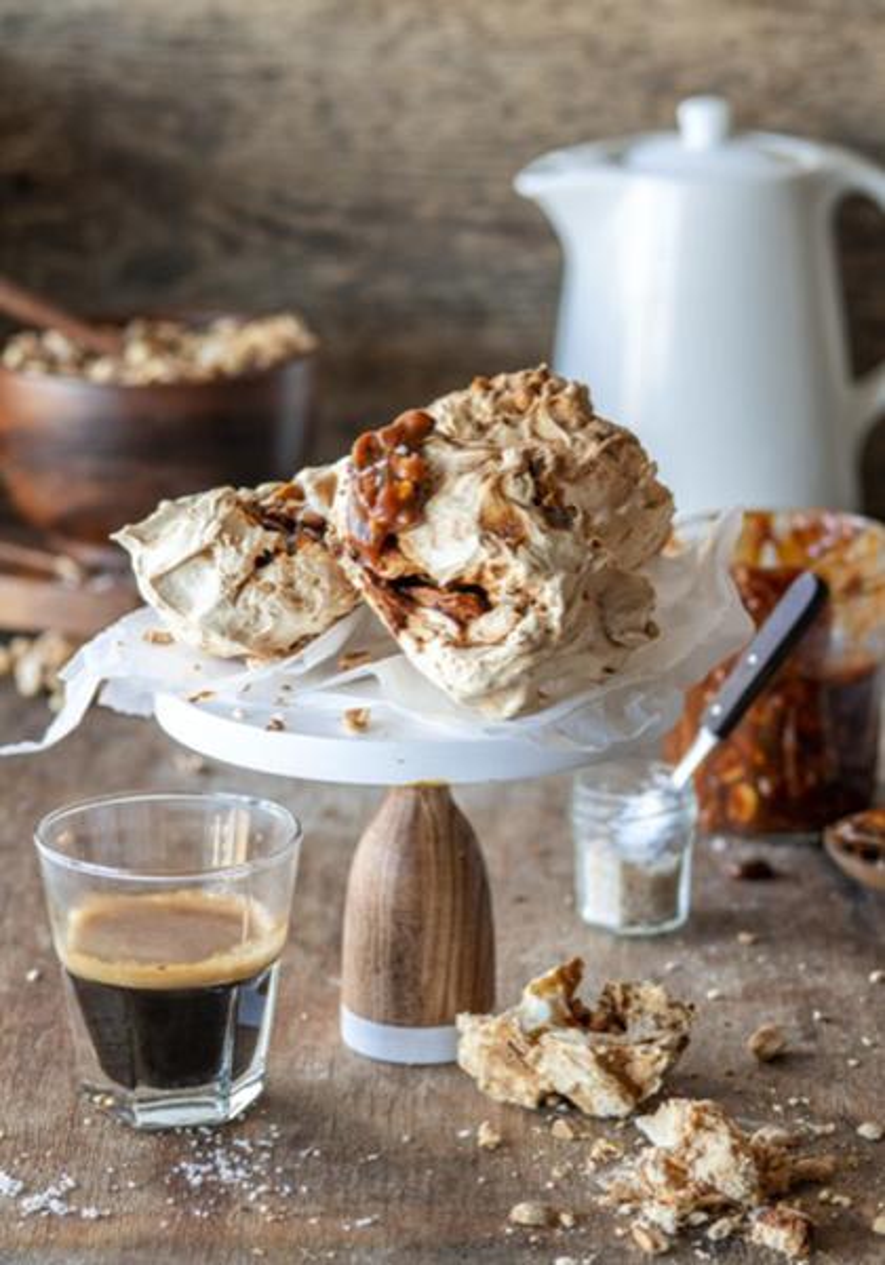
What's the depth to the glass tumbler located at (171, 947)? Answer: 112.9 centimeters
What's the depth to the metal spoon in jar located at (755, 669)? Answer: 127.2 centimeters
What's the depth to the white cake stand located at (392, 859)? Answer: 118.6 centimeters
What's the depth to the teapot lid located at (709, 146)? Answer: 160.4 centimeters
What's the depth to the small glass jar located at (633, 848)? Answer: 129.1 centimeters
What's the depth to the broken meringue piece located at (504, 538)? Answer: 110.5 centimeters
